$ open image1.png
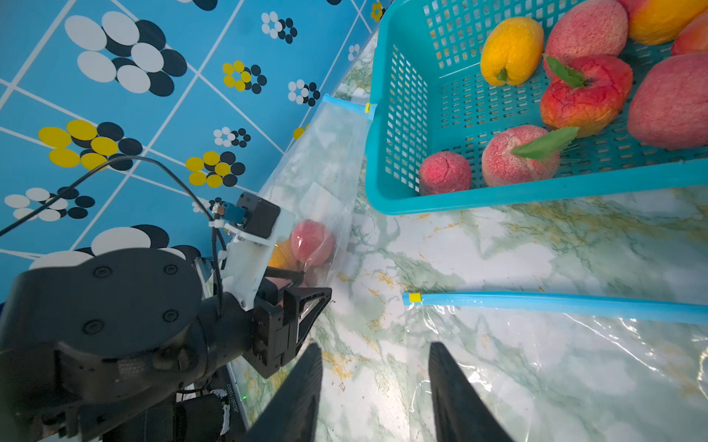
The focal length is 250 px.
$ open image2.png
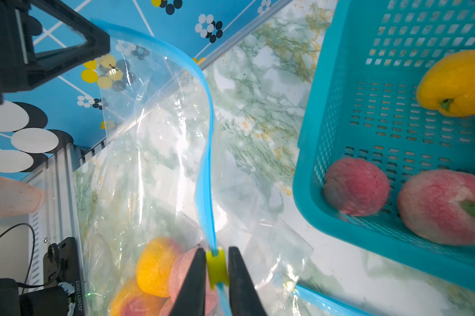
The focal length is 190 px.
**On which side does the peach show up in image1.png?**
right

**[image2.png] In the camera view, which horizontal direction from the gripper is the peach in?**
left

